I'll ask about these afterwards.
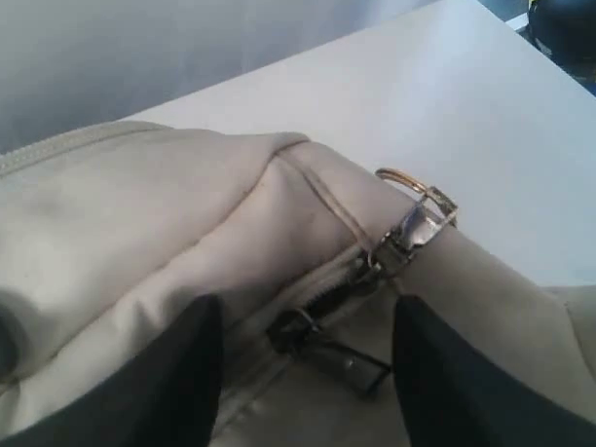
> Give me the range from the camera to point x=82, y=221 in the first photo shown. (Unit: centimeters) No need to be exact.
~13 centimetres
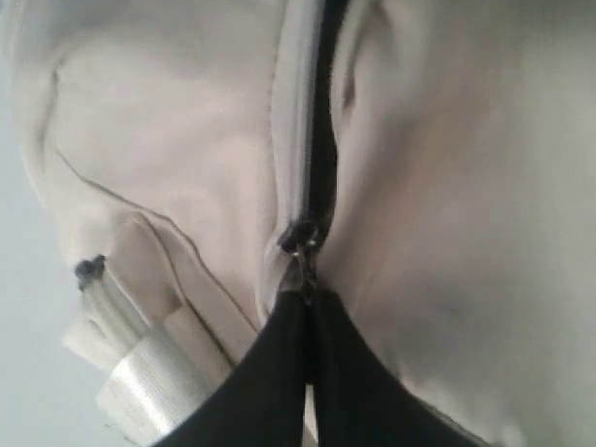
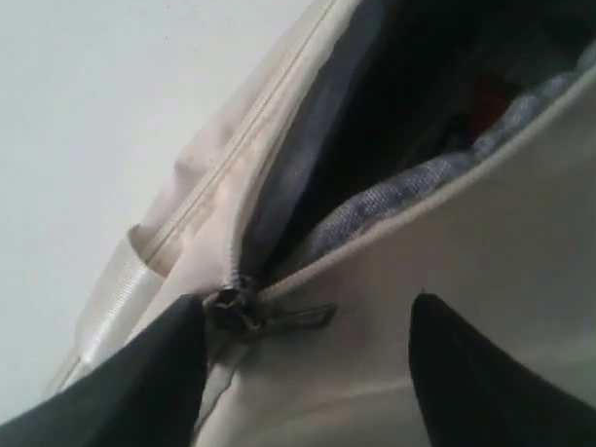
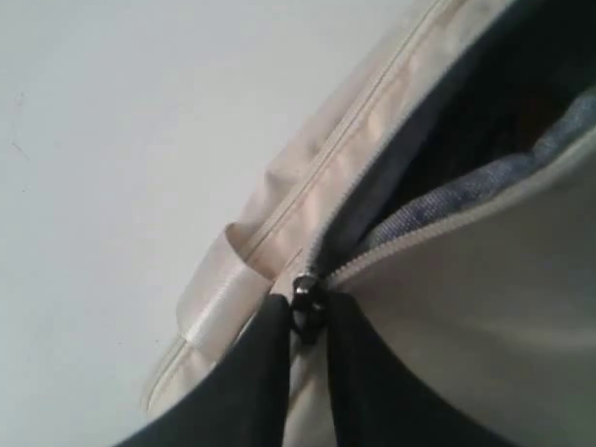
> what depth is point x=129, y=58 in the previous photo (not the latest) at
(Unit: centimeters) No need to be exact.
~35 centimetres
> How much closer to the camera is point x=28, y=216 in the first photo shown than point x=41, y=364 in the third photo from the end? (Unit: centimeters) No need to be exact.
21 centimetres
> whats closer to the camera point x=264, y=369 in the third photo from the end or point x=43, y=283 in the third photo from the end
Point x=264, y=369 in the third photo from the end
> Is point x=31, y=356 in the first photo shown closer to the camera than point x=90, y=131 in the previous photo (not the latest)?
Yes
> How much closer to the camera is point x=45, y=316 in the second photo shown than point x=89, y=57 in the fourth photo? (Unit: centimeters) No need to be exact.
8 centimetres
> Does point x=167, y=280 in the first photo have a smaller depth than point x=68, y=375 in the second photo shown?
Yes
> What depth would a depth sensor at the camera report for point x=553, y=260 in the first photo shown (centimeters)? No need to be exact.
~40 centimetres
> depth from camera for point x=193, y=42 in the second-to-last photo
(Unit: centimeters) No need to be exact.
~35 centimetres
